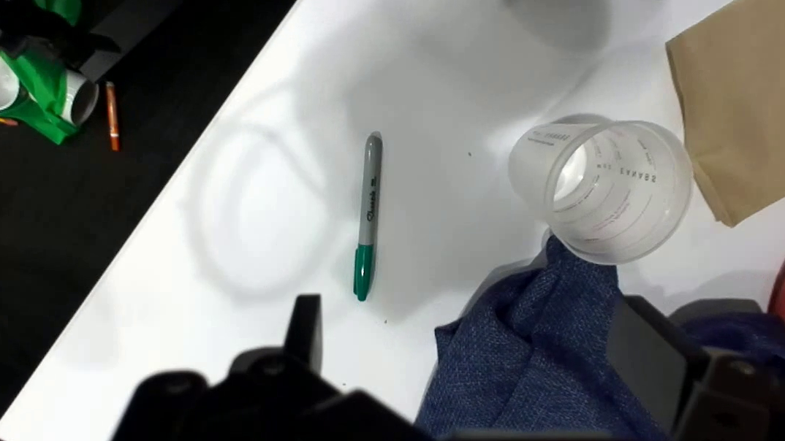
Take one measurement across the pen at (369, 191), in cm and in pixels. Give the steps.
Real size ≈ 13.7 cm
Edge pixels: (361, 300), (374, 132)
Size in the image = sqrt((374 - 361)^2 + (300 - 132)^2) = 169 px
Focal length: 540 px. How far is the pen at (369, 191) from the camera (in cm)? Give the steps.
Depth = focal length * real size / size in the image = 540 * 13.7 / 169 = 43.8 cm
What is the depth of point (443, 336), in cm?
47.2
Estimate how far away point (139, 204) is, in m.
1.137
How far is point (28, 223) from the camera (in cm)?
112.1
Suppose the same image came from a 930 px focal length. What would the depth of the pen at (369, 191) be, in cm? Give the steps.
Depth = focal length * real size / size in the image = 930 * 13.7 / 169 = 75.4 cm
